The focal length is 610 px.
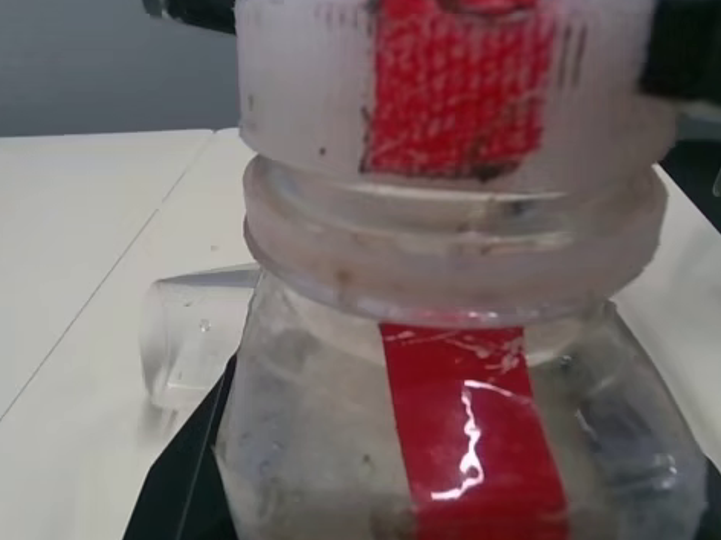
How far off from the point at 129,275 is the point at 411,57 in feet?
1.248

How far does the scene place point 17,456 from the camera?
276 millimetres

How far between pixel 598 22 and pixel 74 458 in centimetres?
28.4

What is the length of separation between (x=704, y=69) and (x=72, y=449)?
0.964ft

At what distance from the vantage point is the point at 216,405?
7.1cm

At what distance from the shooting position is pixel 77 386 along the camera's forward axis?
0.314m

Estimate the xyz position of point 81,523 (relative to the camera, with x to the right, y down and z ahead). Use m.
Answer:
(-0.113, 0.104, 0.243)

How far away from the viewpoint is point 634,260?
0.211 feet

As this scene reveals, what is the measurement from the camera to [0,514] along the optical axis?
25.0cm

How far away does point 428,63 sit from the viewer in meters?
0.061

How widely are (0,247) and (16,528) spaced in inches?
10.99

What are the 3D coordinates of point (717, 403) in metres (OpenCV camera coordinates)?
(0.164, 0.061, 0.276)

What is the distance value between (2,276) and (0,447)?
0.176m

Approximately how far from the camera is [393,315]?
2.38 inches

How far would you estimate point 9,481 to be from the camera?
26.4cm

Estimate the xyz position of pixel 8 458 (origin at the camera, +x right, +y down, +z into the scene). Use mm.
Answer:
(-163, 87, 276)

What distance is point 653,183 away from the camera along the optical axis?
66 millimetres
